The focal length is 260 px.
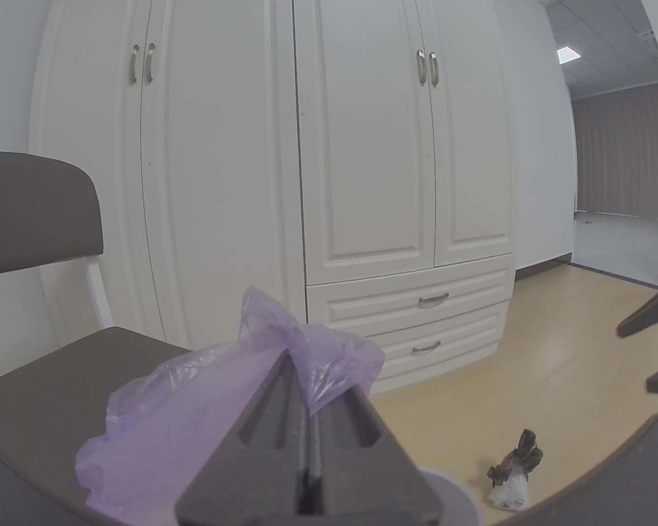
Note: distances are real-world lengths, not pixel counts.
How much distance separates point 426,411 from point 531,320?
2.906ft

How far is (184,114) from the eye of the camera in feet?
1.601

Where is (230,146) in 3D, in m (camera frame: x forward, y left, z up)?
(0.539, 0.235, 0.275)

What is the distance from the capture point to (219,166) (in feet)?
1.791

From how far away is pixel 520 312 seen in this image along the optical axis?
1288 mm

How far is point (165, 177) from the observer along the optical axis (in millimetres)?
519

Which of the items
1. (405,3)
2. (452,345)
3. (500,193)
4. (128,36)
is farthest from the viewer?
(452,345)

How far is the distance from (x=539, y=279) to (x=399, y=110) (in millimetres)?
1849

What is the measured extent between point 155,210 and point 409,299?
74.5 cm

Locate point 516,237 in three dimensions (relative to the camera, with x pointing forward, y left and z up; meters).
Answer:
(0.833, -0.694, 0.070)

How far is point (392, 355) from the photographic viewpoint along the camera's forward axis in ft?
2.703

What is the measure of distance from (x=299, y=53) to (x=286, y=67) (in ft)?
0.179

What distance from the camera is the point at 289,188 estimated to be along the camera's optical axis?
60.2 cm

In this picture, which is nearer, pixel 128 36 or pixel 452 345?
pixel 128 36

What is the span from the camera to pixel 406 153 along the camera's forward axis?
0.654m

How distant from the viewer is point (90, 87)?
39.0 centimetres

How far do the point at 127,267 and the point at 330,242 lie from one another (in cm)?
54.5

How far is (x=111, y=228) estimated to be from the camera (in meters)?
0.515

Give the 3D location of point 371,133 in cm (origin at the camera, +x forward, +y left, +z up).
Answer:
(61.5, -11.6, 33.6)

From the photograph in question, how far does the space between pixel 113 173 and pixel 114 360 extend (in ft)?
1.480

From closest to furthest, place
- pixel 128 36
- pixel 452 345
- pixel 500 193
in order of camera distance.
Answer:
1. pixel 128 36
2. pixel 500 193
3. pixel 452 345

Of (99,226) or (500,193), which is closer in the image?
(99,226)

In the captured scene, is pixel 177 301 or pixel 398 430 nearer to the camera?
pixel 177 301
